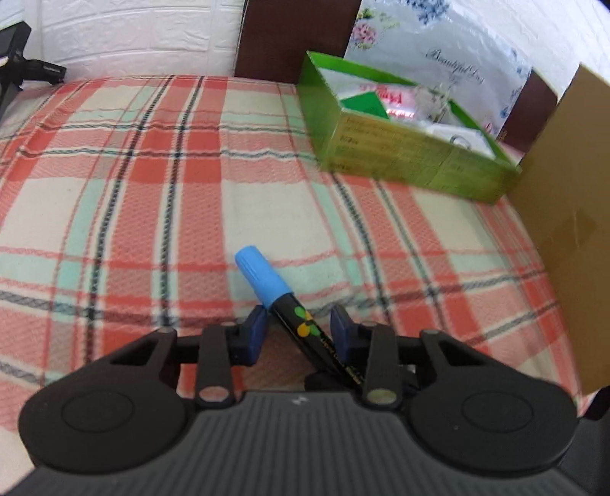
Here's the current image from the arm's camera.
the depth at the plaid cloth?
0.20 m from the camera.

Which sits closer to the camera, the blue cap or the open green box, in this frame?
It looks like the blue cap is nearer.

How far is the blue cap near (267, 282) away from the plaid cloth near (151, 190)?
They're about 0.13 m apart.

